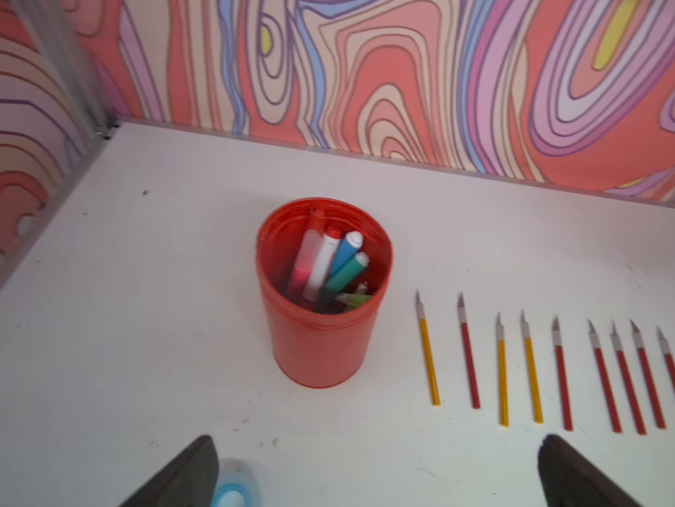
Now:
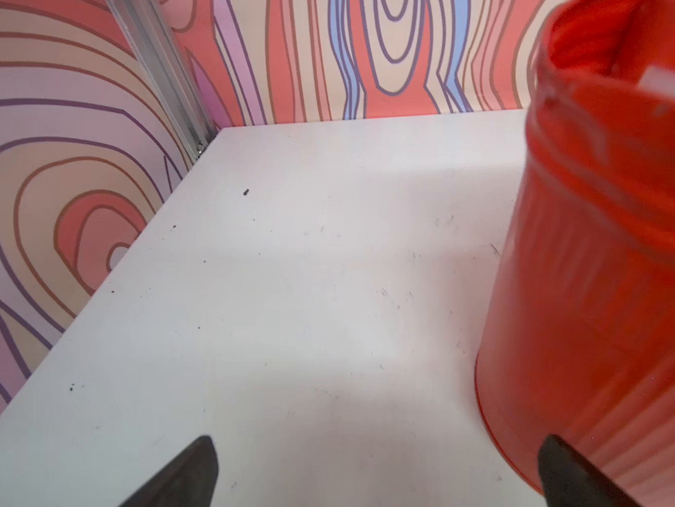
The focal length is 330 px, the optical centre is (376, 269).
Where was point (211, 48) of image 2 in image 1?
[115, 55]
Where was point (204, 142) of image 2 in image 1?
[104, 126]
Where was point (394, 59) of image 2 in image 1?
[272, 102]
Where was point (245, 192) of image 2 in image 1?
[144, 192]
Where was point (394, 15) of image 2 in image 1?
[272, 74]
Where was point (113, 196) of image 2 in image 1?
[20, 175]
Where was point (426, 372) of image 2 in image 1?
[248, 325]
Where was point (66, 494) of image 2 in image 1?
[26, 381]
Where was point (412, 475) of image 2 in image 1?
[230, 371]
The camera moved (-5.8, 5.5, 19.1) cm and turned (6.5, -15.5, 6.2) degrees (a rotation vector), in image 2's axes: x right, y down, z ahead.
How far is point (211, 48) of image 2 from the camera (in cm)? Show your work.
In image 1: (115, 55)
Lens distortion: small, but non-square pixels can throw off triangulation
Depth by eye ≈ 39.3 cm
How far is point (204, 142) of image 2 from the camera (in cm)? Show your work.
In image 1: (104, 126)
Lens distortion: small, but non-square pixels can throw off triangulation
Depth by eye ≈ 44.1 cm
